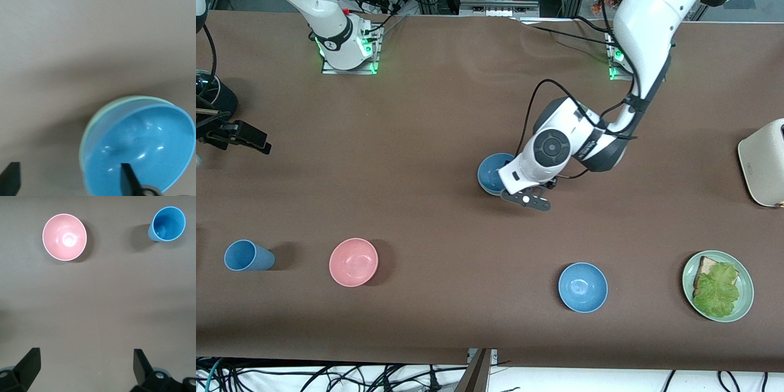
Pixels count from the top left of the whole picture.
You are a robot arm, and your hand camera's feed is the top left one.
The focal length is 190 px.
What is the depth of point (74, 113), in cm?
25.6
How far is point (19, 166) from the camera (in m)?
0.154
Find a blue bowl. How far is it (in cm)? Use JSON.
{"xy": [146, 147], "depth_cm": 25.5}
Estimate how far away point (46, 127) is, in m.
0.257
